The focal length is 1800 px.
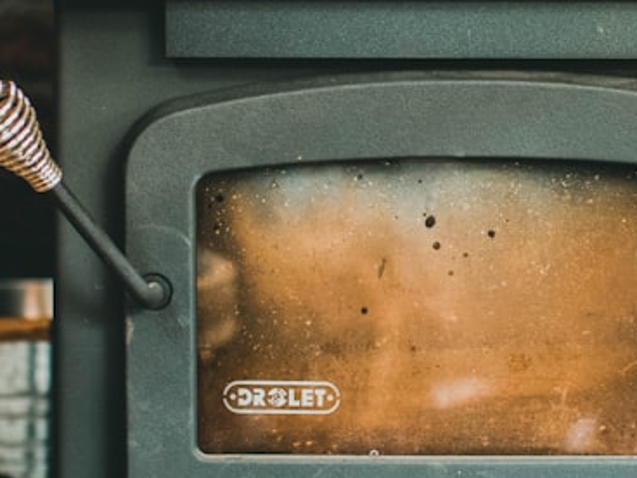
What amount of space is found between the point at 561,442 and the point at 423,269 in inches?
7.0

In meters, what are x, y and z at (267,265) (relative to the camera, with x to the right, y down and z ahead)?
(-0.04, 0.02, 1.44)

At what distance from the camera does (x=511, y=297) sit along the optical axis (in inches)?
56.3

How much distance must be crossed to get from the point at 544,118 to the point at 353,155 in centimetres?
15

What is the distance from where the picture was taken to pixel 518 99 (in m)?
1.39

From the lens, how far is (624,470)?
55.9 inches

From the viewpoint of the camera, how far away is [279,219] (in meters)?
1.44

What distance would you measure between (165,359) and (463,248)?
250mm

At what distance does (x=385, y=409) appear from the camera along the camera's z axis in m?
1.45

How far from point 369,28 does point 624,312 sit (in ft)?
1.00

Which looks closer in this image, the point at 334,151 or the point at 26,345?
the point at 334,151

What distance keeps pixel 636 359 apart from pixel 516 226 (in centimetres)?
14

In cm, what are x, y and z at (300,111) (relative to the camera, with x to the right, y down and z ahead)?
(-1, -10, 140)

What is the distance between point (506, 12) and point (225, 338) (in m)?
0.34

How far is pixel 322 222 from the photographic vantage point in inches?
56.5

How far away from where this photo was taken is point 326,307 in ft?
4.74

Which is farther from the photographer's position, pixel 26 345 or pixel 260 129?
pixel 26 345

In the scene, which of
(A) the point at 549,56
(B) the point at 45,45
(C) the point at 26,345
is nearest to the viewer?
(A) the point at 549,56

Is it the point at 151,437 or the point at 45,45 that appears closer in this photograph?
the point at 151,437

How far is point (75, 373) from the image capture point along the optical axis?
147 cm

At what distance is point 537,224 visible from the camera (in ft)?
4.66

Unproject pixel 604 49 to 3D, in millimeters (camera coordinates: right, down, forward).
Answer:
(221, -146, 1375)

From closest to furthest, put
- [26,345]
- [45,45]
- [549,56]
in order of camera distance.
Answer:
[549,56], [26,345], [45,45]
